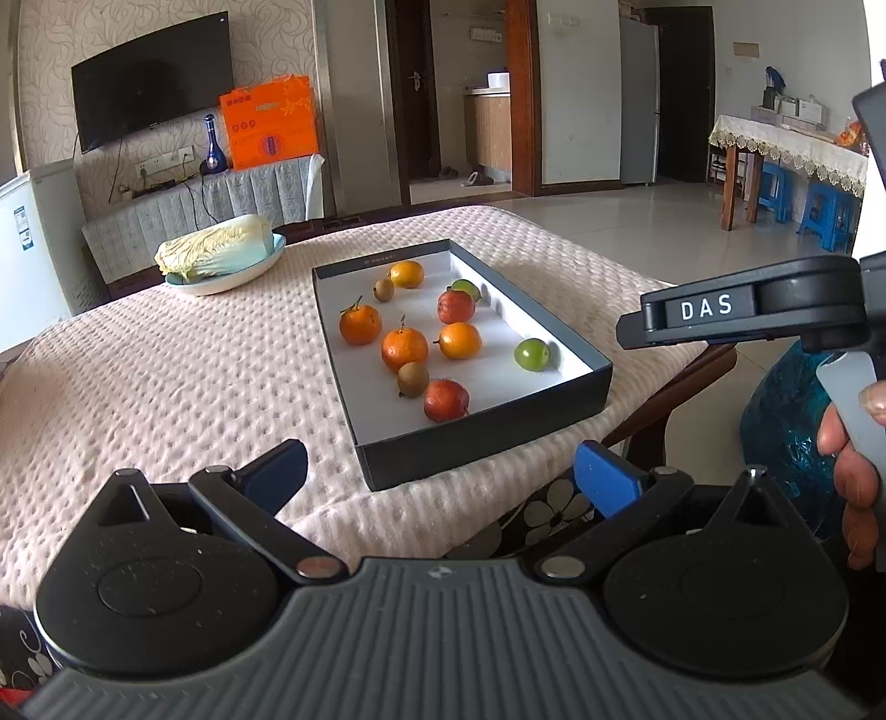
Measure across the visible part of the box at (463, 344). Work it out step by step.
Real span ≈ 18.5 cm
Endpoints: (336, 382), (556, 318)
Span in the image = sqrt((556 - 336)^2 + (382 - 318)^2) = 229 px
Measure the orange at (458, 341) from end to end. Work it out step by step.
Real span ≈ 3.3 cm
Endpoints: (440, 348), (479, 334)
Span in the image = sqrt((479 - 440)^2 + (348 - 334)^2) = 41 px
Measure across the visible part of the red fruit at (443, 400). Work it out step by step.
Real span ≈ 3.0 cm
Endpoints: (425, 400), (469, 400)
Span in the image = 469 - 425 = 44 px
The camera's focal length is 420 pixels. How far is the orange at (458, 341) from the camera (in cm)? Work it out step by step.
Distance from the camera = focal length * real span / span in the image = 420 * 3.3 / 41 = 33.8 cm
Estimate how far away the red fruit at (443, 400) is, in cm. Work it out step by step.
Distance from the camera = focal length * real span / span in the image = 420 * 3.0 / 44 = 28.6 cm
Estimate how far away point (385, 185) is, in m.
2.235
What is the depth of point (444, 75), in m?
3.069
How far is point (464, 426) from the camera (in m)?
0.230
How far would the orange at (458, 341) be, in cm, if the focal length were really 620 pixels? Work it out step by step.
Distance from the camera = focal length * real span / span in the image = 620 * 3.3 / 41 = 49.9 cm
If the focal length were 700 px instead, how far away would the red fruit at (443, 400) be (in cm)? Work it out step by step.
Distance from the camera = focal length * real span / span in the image = 700 * 3.0 / 44 = 47.7 cm
